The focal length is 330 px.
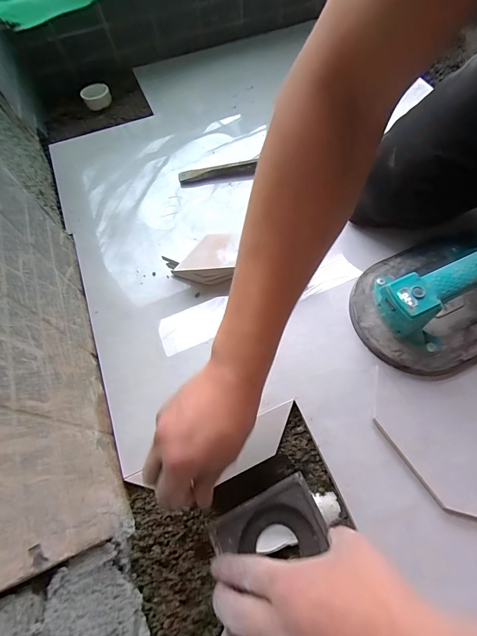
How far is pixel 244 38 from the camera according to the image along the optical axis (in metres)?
0.725

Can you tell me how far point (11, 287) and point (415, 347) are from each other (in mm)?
422

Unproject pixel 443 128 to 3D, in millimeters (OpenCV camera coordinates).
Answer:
(238, -221, 350)

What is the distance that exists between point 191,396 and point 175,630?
0.220m

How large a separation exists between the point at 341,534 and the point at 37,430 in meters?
0.248

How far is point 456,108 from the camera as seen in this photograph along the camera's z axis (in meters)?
0.341

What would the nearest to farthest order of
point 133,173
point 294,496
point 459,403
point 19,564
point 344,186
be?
point 19,564
point 344,186
point 294,496
point 459,403
point 133,173

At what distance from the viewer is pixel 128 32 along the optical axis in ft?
2.074

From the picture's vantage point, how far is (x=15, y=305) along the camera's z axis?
0.286 meters

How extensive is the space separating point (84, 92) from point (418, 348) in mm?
757

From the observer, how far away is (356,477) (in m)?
0.348

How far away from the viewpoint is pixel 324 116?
8.37 inches

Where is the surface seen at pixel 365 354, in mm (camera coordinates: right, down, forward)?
(159, 43, 398)

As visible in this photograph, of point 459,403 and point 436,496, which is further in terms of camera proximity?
point 459,403

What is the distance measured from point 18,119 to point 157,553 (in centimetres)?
62.3

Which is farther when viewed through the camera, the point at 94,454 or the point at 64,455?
the point at 94,454

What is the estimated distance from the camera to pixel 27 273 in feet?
1.074

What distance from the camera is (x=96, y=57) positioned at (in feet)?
2.177

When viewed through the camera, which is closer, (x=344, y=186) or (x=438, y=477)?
(x=344, y=186)

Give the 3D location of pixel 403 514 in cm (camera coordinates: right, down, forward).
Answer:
(16.4, 19.2, 32.9)

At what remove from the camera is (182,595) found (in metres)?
0.331

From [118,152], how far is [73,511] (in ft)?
2.264

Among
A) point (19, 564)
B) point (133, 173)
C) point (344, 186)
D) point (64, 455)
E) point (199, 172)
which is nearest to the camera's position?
point (19, 564)
